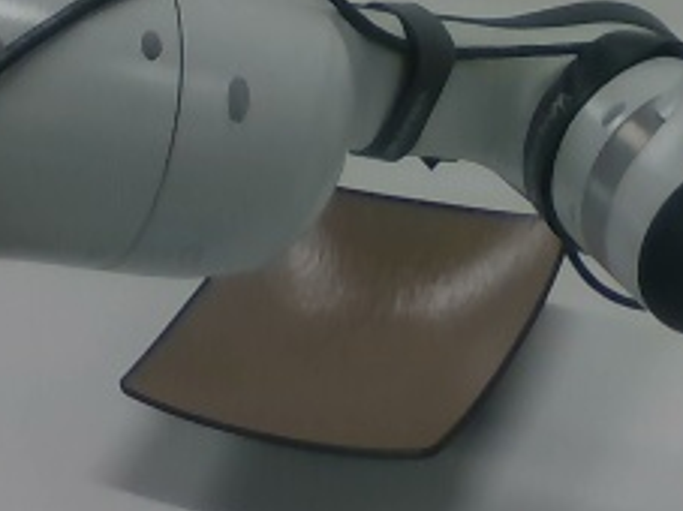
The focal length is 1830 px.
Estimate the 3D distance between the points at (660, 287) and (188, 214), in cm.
21.5
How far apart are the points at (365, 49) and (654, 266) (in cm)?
14.1
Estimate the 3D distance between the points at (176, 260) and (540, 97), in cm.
22.8
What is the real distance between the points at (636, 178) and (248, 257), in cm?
17.8
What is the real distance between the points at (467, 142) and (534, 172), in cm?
3.1
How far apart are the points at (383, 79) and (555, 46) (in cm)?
8.8
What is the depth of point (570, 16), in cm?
80.5
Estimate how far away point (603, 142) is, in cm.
73.8
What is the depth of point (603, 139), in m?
0.739
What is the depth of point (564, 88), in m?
0.771
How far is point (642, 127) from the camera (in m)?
0.727
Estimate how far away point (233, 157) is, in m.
0.586
